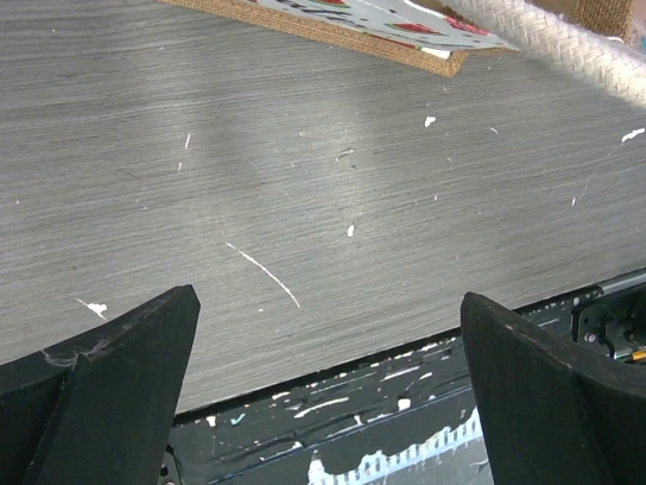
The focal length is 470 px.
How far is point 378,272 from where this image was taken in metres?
0.388

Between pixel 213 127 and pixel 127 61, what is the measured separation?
0.063 metres

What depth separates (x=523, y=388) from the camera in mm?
100

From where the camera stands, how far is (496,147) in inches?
15.64

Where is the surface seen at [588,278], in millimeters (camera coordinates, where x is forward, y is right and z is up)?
(481, 280, -38)

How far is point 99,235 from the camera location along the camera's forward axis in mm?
307

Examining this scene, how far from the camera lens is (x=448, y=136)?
37.8cm

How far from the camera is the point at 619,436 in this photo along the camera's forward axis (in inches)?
2.59

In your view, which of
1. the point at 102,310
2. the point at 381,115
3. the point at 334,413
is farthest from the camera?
the point at 334,413

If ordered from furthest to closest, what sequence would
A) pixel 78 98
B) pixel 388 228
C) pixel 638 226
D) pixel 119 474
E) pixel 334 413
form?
pixel 638 226 > pixel 334 413 > pixel 388 228 > pixel 78 98 > pixel 119 474

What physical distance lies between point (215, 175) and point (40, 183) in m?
0.106

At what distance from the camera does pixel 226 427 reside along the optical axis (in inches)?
14.82

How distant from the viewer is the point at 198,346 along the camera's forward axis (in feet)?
1.151

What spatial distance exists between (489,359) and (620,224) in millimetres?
447

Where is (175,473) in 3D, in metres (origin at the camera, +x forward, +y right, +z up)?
(0.362, -0.115, -0.180)

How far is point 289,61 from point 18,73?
0.162m

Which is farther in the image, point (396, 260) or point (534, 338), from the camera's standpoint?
point (396, 260)

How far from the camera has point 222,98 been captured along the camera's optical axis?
311 millimetres

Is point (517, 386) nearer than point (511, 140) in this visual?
Yes

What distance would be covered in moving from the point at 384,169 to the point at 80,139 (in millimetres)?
212

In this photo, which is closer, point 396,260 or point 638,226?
point 396,260

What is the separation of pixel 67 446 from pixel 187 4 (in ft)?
0.912

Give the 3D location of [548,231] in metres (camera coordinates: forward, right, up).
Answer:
(0.443, 0.218, 0.011)
